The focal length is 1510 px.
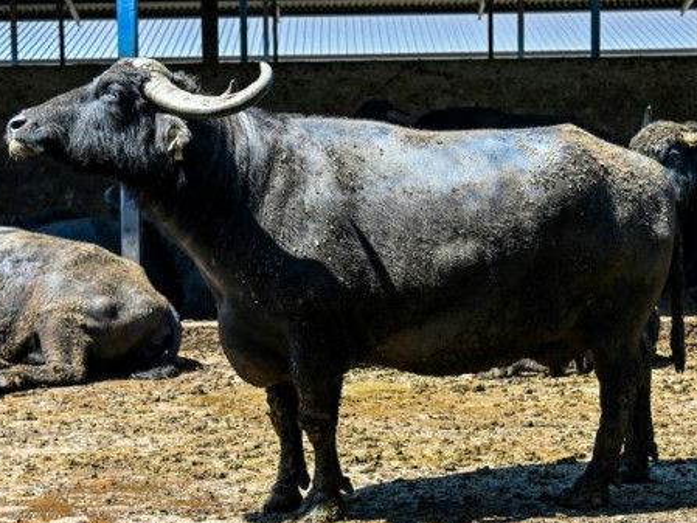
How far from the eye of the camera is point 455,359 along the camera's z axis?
7.69m

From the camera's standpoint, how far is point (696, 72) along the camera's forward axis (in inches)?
694

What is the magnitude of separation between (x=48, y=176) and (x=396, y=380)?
7.71 meters

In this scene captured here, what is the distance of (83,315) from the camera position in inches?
493

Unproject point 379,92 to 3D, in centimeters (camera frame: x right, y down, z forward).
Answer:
(37, -201, 1792)

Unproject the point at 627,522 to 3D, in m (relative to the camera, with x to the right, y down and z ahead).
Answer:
(1.31, 1.23, 7.20)

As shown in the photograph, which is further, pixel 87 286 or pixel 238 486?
pixel 87 286

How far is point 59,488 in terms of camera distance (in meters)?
8.08

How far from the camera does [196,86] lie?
7.85m

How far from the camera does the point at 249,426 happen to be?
10052 mm

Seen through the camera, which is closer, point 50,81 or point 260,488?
point 260,488

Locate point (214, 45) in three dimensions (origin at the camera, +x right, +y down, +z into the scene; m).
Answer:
(-1.55, -2.51, 17.44)

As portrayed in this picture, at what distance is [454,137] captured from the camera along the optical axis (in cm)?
802

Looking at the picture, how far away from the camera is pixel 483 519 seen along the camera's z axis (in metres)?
7.25

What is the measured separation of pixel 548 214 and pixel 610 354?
0.78 m

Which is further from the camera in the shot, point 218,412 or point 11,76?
point 11,76

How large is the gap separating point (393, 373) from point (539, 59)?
6.86 metres

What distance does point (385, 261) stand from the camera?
7.52 meters

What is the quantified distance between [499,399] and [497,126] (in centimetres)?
630

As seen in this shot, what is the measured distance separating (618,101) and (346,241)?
10.9 meters

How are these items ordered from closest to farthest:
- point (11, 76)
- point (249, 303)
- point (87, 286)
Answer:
point (249, 303)
point (87, 286)
point (11, 76)

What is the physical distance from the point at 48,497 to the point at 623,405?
300 centimetres

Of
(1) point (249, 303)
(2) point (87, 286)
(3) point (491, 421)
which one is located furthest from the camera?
(2) point (87, 286)
